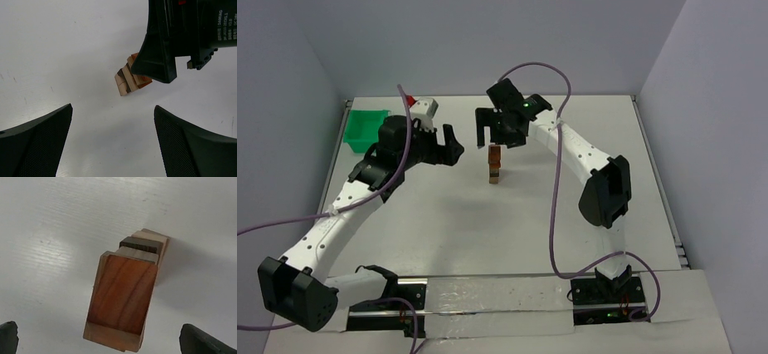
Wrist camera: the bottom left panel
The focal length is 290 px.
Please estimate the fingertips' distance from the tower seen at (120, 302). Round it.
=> Distance from the fingertips to the tower seen at (120, 302): 3 centimeters.
